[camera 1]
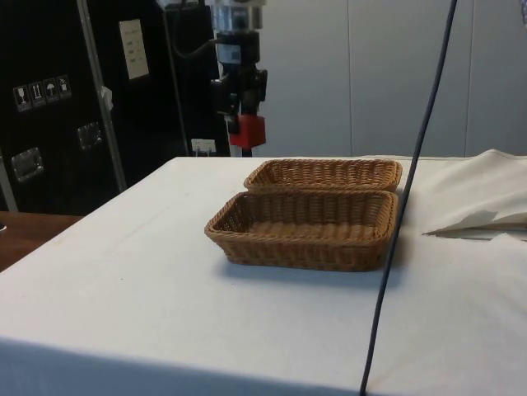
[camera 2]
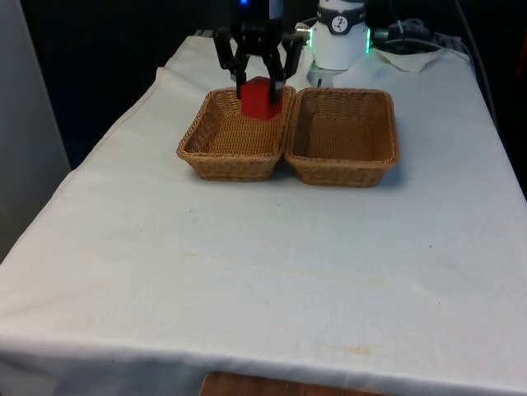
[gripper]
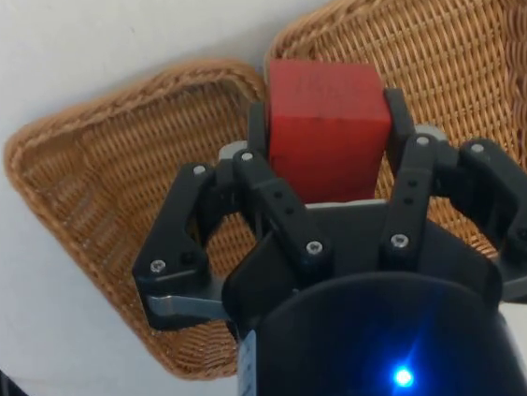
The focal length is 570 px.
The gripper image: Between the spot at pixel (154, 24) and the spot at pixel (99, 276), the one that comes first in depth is the spot at pixel (154, 24).
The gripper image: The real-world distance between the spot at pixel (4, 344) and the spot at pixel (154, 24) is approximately 40.3 cm.
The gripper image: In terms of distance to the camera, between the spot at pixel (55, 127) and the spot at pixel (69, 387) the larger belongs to the spot at pixel (69, 387).
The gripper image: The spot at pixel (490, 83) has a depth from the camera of 42.7 cm.
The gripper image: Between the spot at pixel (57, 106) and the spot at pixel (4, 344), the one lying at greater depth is the spot at pixel (4, 344).
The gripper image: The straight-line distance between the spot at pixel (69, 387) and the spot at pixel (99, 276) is 26.1 cm.
